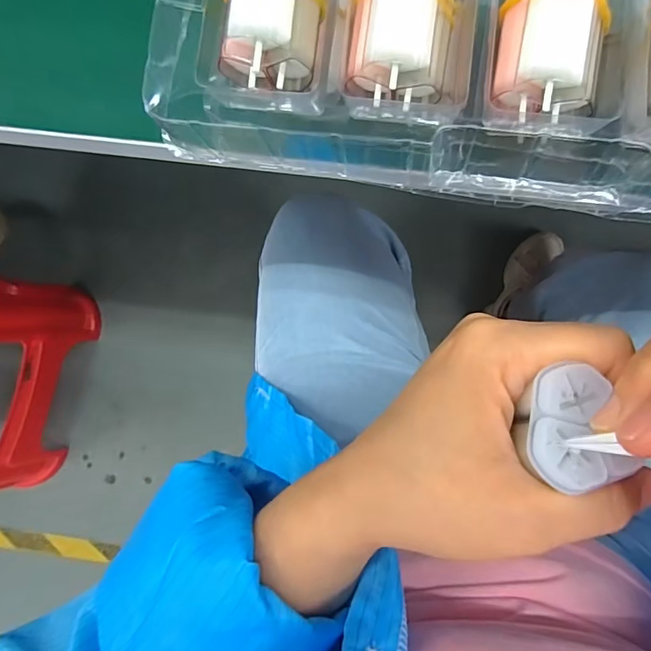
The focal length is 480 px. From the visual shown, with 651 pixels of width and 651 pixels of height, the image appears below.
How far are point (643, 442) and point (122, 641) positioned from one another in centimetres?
21.0

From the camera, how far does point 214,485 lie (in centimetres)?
22.3

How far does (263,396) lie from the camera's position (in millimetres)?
405

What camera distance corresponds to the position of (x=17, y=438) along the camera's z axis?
821 millimetres

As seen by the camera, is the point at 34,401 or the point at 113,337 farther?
the point at 113,337

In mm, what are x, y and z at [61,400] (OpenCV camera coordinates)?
(-461, 126, 909)

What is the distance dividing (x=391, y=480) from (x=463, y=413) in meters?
0.033

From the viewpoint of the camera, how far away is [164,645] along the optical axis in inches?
7.83

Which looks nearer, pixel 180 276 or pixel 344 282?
pixel 344 282

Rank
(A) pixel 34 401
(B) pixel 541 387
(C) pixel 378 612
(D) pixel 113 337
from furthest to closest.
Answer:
1. (D) pixel 113 337
2. (A) pixel 34 401
3. (C) pixel 378 612
4. (B) pixel 541 387

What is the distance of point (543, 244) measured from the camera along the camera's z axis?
2.708ft

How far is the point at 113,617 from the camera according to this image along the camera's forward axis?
0.219 m

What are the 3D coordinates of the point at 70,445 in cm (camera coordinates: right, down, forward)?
(-45.0, 20.9, 92.8)

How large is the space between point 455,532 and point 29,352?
84.3cm

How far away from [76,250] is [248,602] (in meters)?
0.913

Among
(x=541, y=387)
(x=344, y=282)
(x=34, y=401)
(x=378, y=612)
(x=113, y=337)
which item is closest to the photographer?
(x=541, y=387)

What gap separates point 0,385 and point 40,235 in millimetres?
329

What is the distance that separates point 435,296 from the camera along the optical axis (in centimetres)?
89.7

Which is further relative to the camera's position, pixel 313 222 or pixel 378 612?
pixel 313 222

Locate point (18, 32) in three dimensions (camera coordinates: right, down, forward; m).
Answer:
(-0.280, -0.270, 0.445)

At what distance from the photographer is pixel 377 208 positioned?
0.823 metres

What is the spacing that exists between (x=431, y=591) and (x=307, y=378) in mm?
179

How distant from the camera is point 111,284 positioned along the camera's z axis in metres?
0.952
